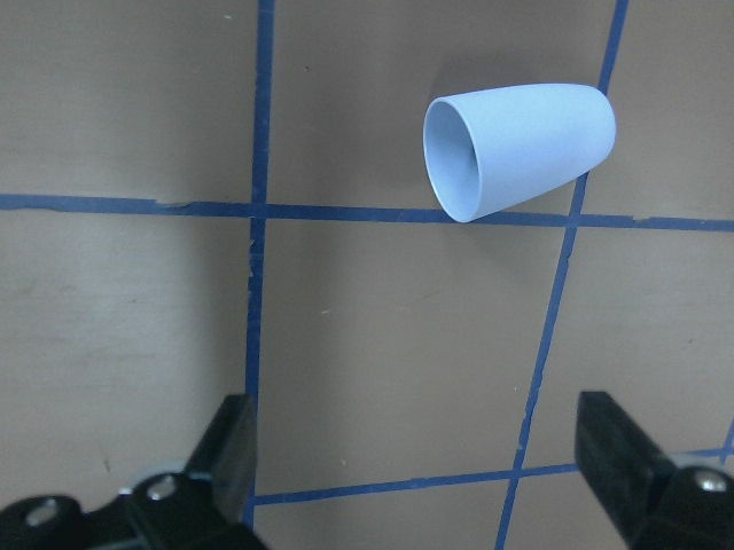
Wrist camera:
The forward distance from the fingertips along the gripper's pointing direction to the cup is 6.5 in.
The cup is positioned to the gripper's right.
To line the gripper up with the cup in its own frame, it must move 3.1 in up.
